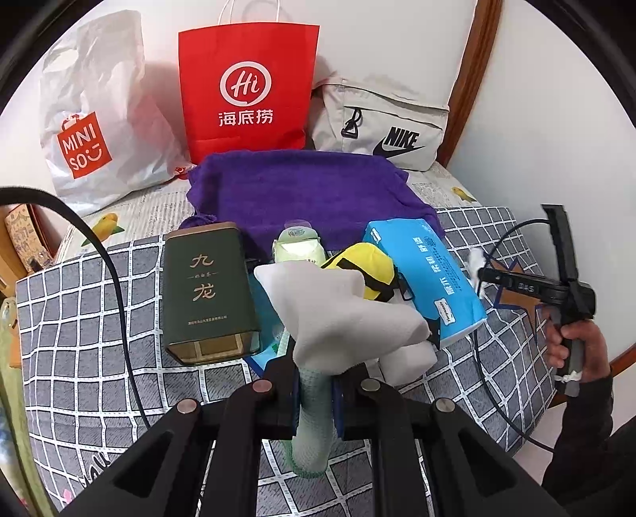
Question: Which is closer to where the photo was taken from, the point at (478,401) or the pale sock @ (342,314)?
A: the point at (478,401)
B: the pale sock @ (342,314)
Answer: B

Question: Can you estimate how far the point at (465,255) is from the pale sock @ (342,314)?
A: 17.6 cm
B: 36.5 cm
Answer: B

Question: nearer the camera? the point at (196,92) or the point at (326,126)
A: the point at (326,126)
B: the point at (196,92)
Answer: B

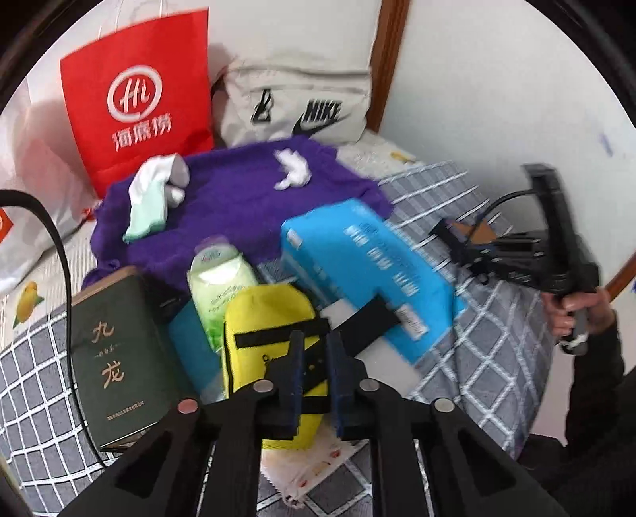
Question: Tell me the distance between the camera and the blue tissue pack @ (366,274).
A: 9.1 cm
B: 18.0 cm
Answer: B

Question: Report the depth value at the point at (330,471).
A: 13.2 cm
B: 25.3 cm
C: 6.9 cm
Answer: A

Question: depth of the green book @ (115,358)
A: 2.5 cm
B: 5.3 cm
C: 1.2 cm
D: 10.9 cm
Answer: D

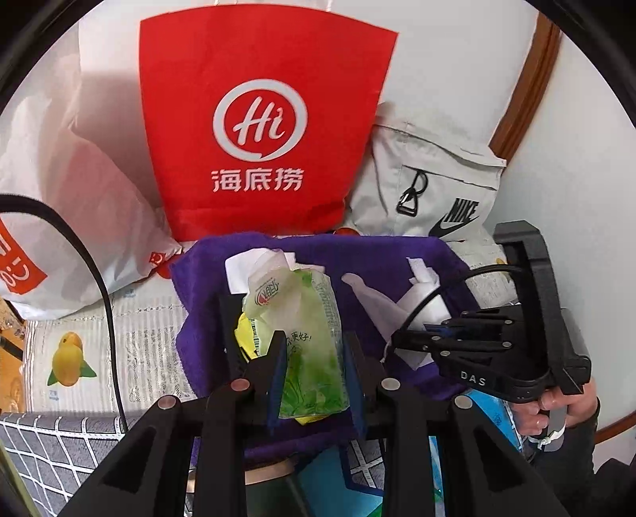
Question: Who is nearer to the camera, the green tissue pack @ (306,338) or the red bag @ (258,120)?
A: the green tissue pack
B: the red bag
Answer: A

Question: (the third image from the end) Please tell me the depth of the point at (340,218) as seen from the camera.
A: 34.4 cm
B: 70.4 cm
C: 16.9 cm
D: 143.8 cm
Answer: A

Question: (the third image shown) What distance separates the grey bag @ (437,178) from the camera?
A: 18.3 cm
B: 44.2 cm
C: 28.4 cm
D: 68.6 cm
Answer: C

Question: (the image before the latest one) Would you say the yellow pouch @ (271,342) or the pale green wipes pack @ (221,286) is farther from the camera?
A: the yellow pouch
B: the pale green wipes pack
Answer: B

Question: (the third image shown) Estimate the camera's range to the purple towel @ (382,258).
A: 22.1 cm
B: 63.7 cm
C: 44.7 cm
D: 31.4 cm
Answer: D

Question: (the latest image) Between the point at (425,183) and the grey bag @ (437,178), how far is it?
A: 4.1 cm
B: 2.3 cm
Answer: B

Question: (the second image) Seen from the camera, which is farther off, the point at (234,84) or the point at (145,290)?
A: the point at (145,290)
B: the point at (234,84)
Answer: B

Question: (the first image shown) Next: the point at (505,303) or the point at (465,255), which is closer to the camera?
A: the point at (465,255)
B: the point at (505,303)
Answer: B

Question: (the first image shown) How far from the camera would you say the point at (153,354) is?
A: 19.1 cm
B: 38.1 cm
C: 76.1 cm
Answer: A

